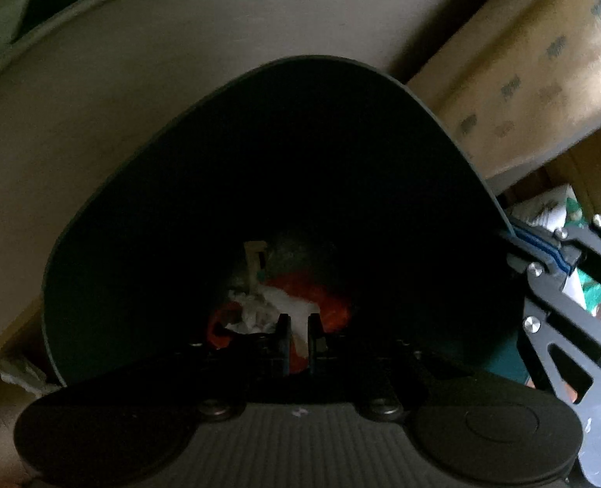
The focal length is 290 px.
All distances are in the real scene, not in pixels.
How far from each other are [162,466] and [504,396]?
8.2 cm

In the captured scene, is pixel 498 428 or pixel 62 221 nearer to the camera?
pixel 498 428

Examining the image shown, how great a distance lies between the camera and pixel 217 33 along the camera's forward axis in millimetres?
180

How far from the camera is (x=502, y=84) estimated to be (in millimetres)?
193

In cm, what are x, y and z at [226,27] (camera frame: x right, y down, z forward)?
(-5.9, -17.3, 17.9)

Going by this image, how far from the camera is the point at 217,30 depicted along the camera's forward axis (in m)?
0.176

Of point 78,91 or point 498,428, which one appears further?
point 78,91

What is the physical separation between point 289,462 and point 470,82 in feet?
1.035

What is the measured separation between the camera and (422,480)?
3.5cm

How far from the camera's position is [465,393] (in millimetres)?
61

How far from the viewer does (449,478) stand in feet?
0.111

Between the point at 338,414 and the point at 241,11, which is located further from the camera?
the point at 241,11

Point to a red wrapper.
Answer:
[329,307]

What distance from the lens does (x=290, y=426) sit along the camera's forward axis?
2.09 inches

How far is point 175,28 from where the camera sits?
14.8cm

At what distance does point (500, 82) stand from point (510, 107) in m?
0.026

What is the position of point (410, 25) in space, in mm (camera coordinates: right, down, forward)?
(115, -232, 226)

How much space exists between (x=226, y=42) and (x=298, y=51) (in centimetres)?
9.3
